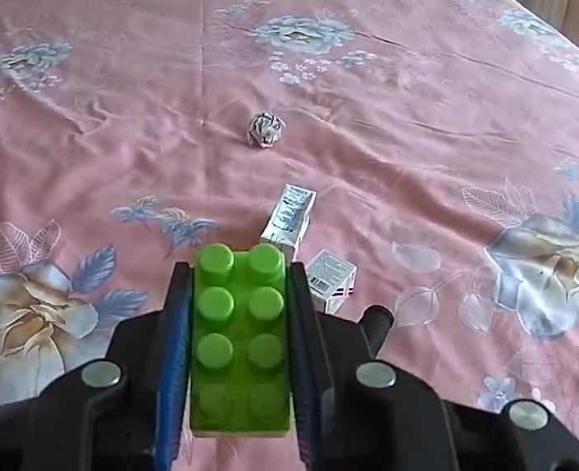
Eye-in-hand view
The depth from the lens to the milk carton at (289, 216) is 0.533 metres.
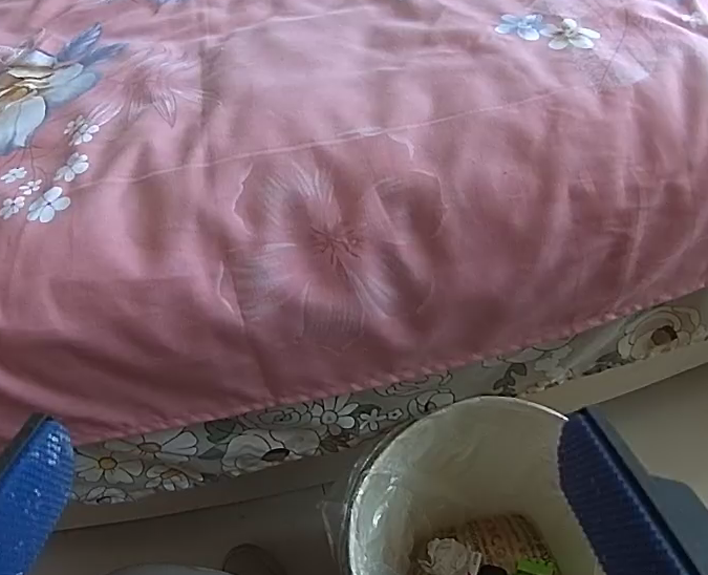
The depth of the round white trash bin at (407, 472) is 0.569 metres.
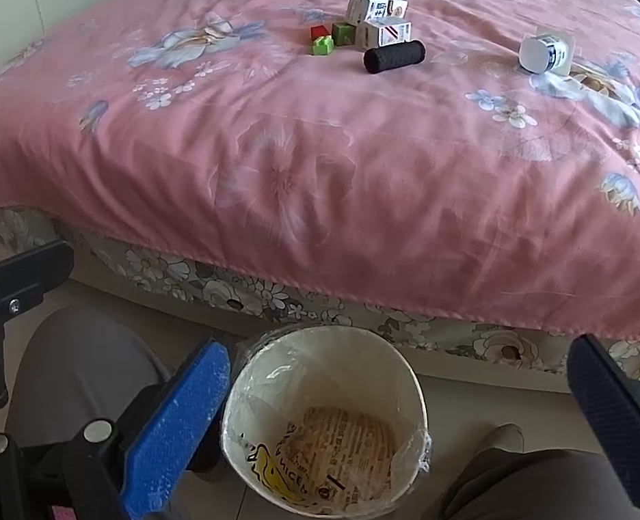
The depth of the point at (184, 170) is 0.420 metres.
